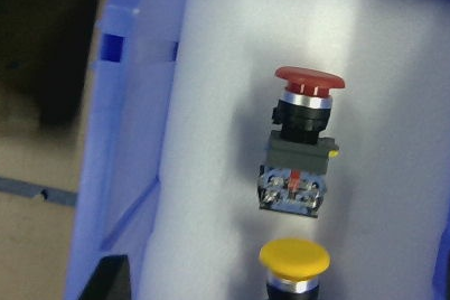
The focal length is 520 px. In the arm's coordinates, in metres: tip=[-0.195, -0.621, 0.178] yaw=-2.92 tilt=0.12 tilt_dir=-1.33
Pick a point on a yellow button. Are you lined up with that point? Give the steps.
Yellow button: pixel (296, 260)
Going straight down, the gripper lands at: (273, 193)
Offset right in the picture: about 0.012 m
Offset up in the picture: about -0.038 m
Picture right, in the arm's axes = (cos(yaw), sin(yaw)) = (cos(-2.92), sin(-2.92)) = (-0.976, -0.220)
Picture up, in the arm's axes = (-sin(yaw), cos(yaw)) = (0.220, -0.976)
Move = offset right * picture right + offset up * picture up = 0.012 * (-0.976, -0.220) + (-0.038) * (0.220, -0.976) = (-0.020, 0.034) m
Target = tip + move = (-0.195, -0.621) + (-0.020, 0.034) = (-0.215, -0.587) m
Distance to move = sqrt((-0.020)^2 + 0.034^2) = 0.039 m
Lined up (within 0.02 m)? 0.039 >= 0.02, so no
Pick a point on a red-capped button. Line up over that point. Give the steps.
Red-capped button: pixel (310, 83)
Going straight down, the gripper lands at: (273, 193)
Offset right in the picture: about 0.019 m
Offset up in the picture: about 0.058 m
Picture right, in the arm's axes = (cos(yaw), sin(yaw)) = (cos(-2.92), sin(-2.92)) = (-0.976, -0.220)
Picture up, in the arm's axes = (-sin(yaw), cos(yaw)) = (0.220, -0.976)
Move = offset right * picture right + offset up * picture up = 0.019 * (-0.976, -0.220) + 0.058 * (0.220, -0.976) = (-0.006, -0.061) m
Target = tip + move = (-0.195, -0.621) + (-0.006, -0.061) = (-0.201, -0.682) m
Distance to move = sqrt((-0.006)^2 + (-0.061)^2) = 0.061 m
Lined up already (within 0.02 m)? 0.061 >= 0.02, so no
